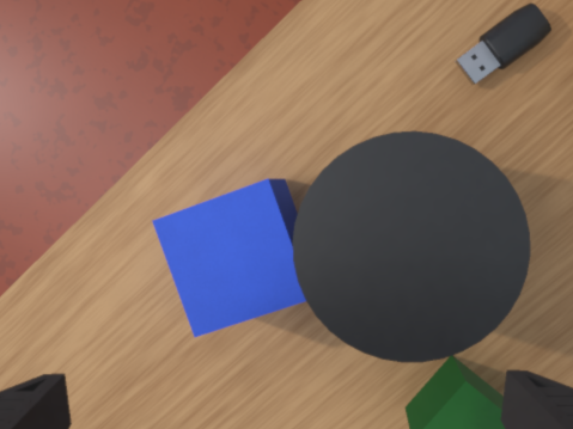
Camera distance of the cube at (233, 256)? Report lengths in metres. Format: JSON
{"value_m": 0.19}
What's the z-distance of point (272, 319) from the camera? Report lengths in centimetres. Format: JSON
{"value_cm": 23}
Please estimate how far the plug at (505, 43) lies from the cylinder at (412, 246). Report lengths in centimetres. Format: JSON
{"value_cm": 11}
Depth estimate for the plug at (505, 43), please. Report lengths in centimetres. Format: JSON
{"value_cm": 20}
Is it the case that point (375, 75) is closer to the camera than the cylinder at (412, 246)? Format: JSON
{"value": false}
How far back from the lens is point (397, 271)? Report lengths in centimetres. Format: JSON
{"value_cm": 14}
